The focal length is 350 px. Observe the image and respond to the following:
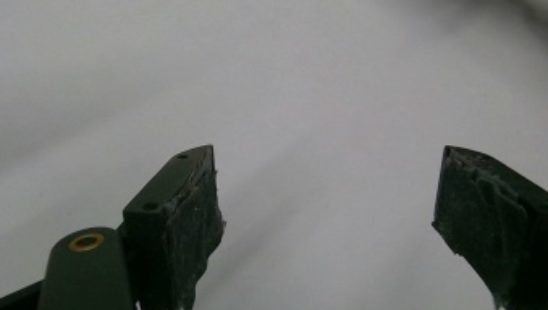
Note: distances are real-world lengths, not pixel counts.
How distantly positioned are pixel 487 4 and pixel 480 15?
2.3cm

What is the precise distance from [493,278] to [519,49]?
274mm

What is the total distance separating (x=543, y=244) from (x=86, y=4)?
8.96 inches

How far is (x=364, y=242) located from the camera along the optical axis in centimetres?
16.2

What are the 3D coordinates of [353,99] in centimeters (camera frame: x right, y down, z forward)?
(4.7, -3.3, 20.6)

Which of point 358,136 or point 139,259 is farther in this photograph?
point 358,136

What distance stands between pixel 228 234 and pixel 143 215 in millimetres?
85

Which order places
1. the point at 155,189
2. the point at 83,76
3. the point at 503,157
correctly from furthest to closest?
the point at 503,157 > the point at 83,76 > the point at 155,189

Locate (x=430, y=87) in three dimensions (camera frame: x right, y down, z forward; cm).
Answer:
(10.3, -4.4, 22.6)

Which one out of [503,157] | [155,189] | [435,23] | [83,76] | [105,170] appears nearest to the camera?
[155,189]

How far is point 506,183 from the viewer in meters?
0.076

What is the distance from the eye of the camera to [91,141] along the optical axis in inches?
6.25

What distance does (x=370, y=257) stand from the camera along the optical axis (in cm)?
15.8

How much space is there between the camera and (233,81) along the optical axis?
193mm

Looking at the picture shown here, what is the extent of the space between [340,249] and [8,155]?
0.476 feet

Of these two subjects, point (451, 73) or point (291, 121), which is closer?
point (291, 121)

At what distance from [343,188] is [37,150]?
0.137m

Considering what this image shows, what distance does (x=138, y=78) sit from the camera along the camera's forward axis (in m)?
0.181

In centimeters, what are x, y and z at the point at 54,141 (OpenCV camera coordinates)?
(-9.4, -0.6, 15.5)

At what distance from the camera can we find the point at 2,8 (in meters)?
0.185

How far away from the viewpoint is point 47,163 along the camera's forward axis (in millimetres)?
150

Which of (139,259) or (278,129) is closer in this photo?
(139,259)

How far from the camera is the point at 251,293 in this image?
14.0 centimetres
